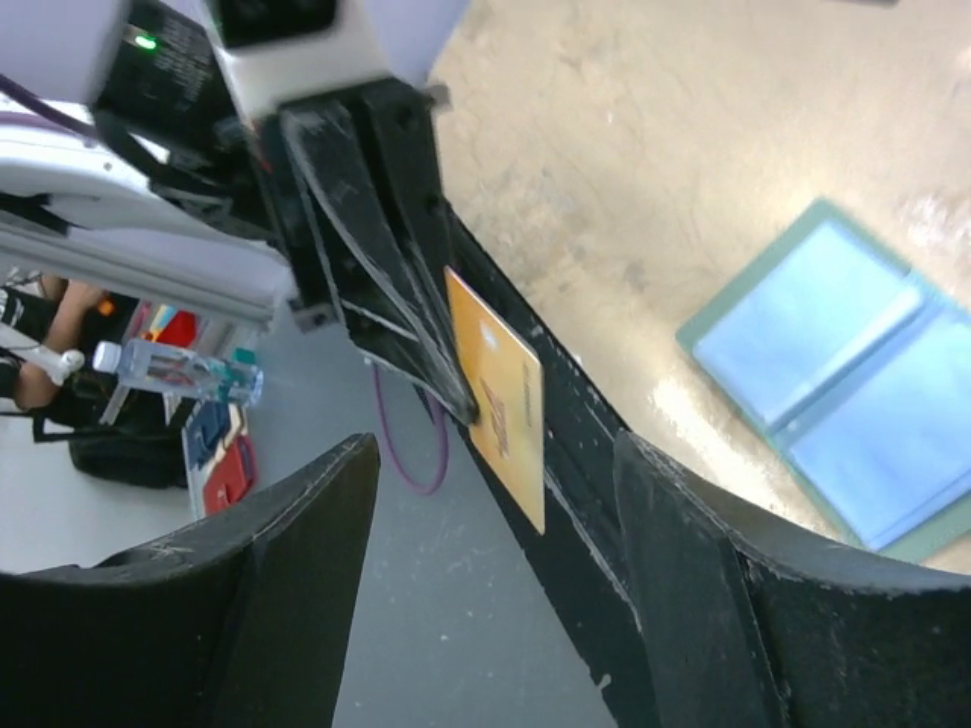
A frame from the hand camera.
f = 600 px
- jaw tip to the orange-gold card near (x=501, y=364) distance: 0.038 m
